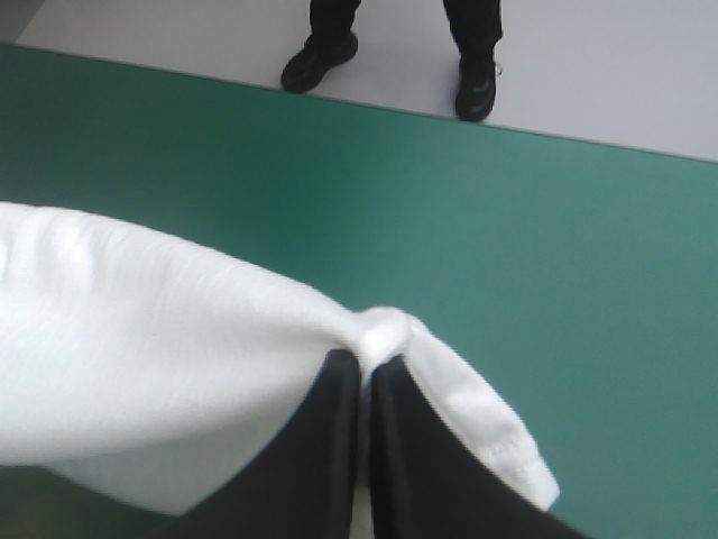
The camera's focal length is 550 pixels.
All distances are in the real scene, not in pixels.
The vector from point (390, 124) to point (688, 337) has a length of 339 millimeters.
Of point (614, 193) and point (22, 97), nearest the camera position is point (614, 193).
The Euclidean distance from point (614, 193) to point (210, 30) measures 1343 millimeters.
